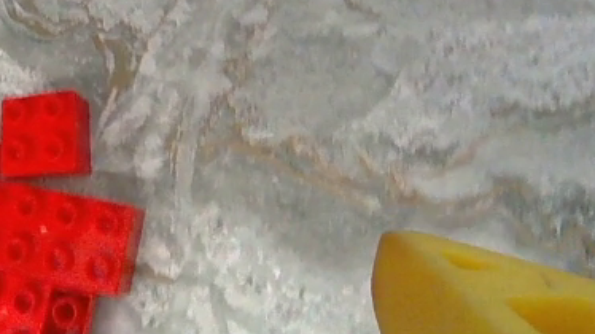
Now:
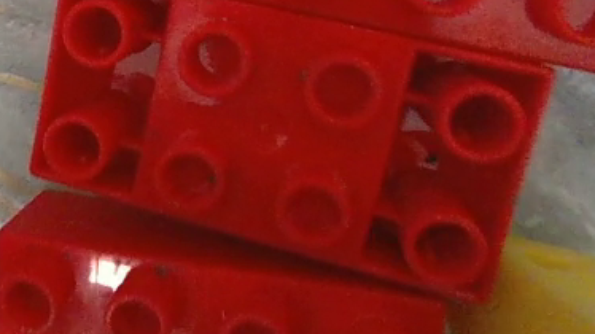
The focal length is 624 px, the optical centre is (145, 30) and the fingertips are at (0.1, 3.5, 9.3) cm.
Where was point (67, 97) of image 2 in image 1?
out of view
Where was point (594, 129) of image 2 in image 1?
[140, 325]
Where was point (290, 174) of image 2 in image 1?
out of view
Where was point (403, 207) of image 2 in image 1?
out of view
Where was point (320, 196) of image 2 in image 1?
out of view
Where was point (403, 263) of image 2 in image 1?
out of view
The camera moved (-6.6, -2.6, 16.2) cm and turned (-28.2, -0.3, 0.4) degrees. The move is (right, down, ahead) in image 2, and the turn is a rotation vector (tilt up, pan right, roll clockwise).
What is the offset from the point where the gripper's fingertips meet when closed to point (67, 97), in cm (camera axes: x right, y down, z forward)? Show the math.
Same point in image 1: out of view, so can't triangulate
Depth by eye ~ 9.0 cm
Right of the camera = (x - centre x) * depth / focal length = (67 - 145) * 9.0 / 624 = -1.1 cm
Down from the camera = (y - centre y) * depth / focal length = (97 - 30) * 9.0 / 624 = 1.0 cm
From the fingertips = (right, down, depth) - fingertips = (-1.1, 1.0, 9.0) - (0.1, 3.5, 9.3) = (-1.2, -2.5, -0.3) cm
Would the fingertips close on that exact spot? no
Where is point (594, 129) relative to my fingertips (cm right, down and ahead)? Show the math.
Same point in image 1: (140, 325)
Lens distortion: small
Corrected for the turn = (140, 325) rotated by (28.2, 0.3, -0.4) degrees = (144, -2)
Parallax in x = 144 - 594 = -450 px
Pixels from centre = 144 - 145 = -1 px
Depth = (focal length * move right - pixels from centre * move ahead) / parallax = (624 * (-6.6) - (-1) * 16.2) / (-450) = (-4118.4 - (-16.2)) / (-450) = -4102.2 / (-450) = 9.1 cm
Right of the camera = (x - centre x) * depth / focal length = (594 - 145) * 9.1 / 624 = 6.5 cm
Down from the camera = (y - centre y) * depth / focal length = (129 - 30) * 9.1 / 624 = 1.4 cm
From the fingertips = (right, down, depth) - fingertips = (6.5, 1.4, 9.1) - (0.1, 3.5, 9.3) = (6.4, -2.1, -0.2) cm
Would the fingertips close on that exact spot? no
